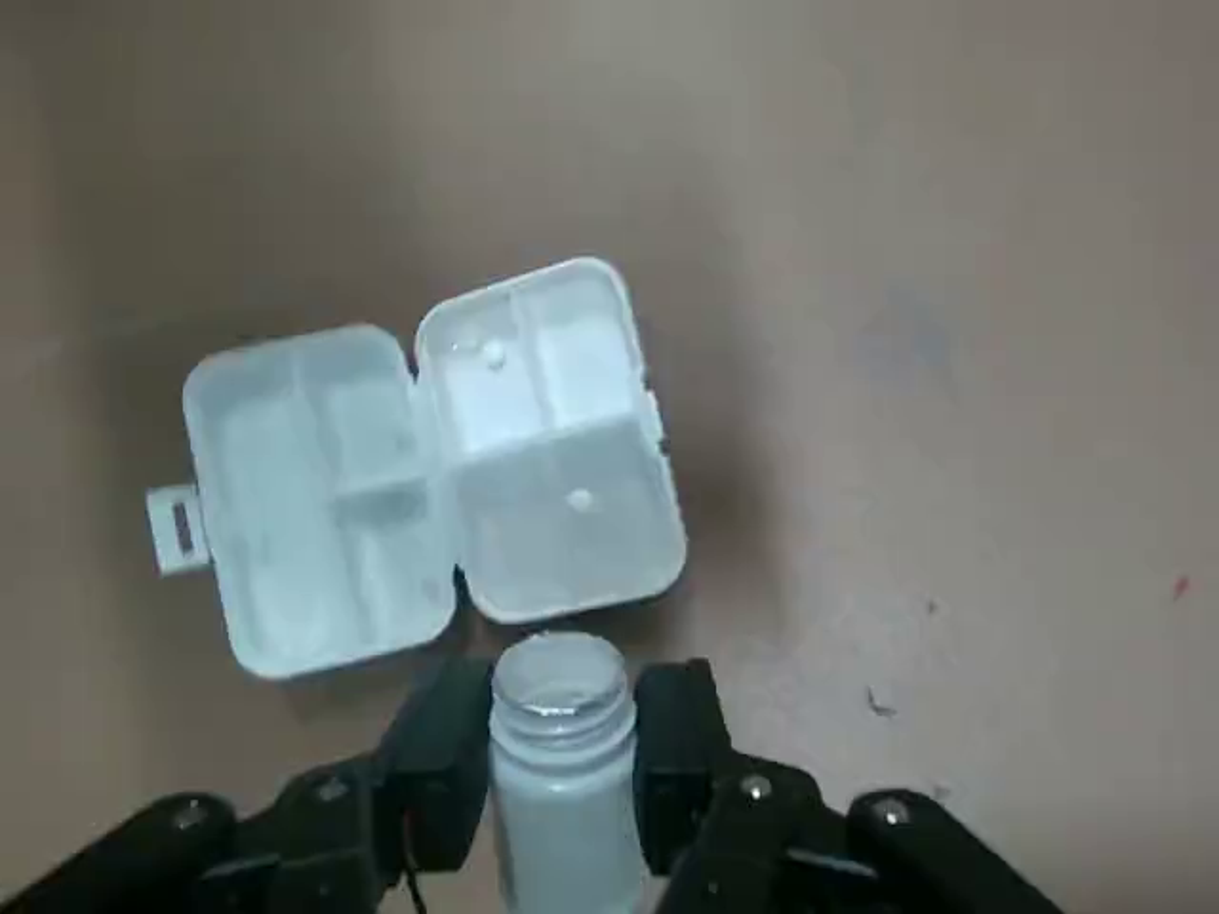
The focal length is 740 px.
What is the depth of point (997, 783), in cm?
24.0
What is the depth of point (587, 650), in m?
0.136
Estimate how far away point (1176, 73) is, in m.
0.239
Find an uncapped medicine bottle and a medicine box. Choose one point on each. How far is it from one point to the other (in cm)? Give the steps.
Uncapped medicine bottle: at (557, 764), depth ≈ 11.9 cm
Medicine box: at (555, 478), depth ≈ 23.7 cm
Gap across the image ≈ 4.5 cm
Depth gap = 23.7 - 11.9 = 11.8 cm
Straight-line distance = sqrt(gap across the image^2 + depth gap^2) = sqrt(4.5^2 + 11.8^2) = 12.6 cm
